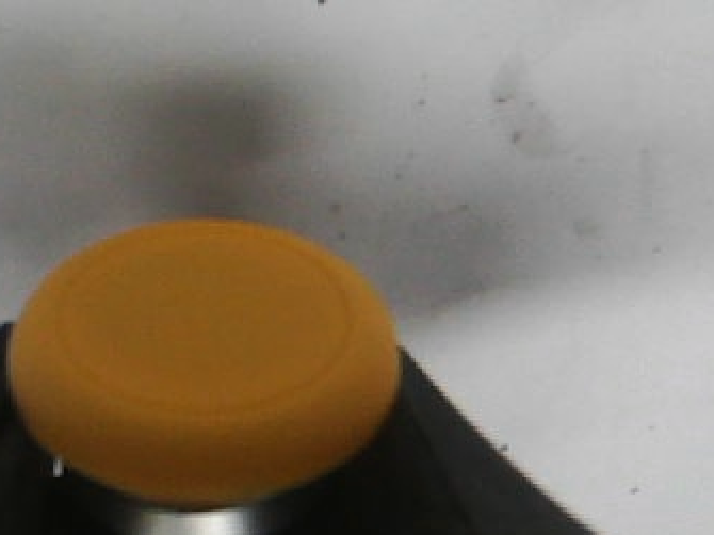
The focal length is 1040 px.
teleop here, will the button @ (205, 361) fit between the pads at 5 cm open?
A: No
B: Yes
B
Please tell me the depth of the button @ (205, 361) as seen from the camera.
A: 5.2 cm
B: 19.3 cm
C: 10.0 cm
C
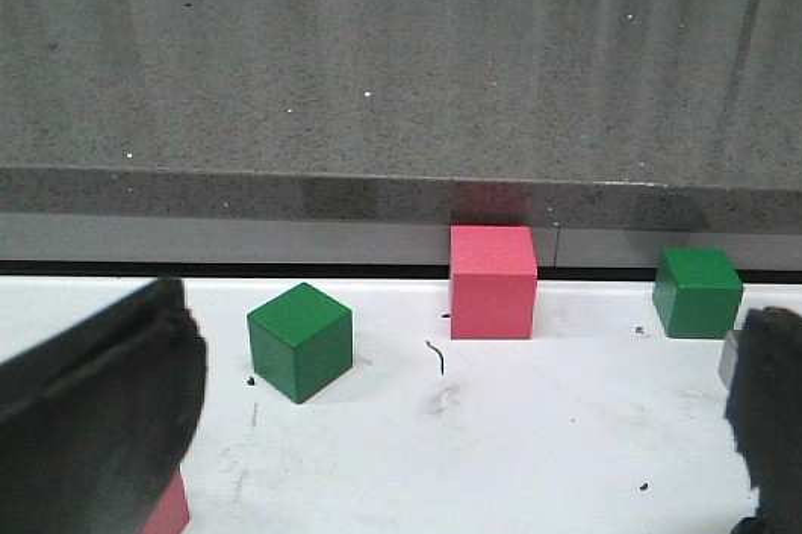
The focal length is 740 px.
teleop here, will the larger pink cube @ (492, 257) fit between the pads at 10 cm open?
A: No
B: Yes
B
Please tell me the depth of the larger pink cube @ (492, 257) as seen from the camera.
A: 111.8 cm
B: 11.4 cm
C: 52.2 cm
D: 24.4 cm
C
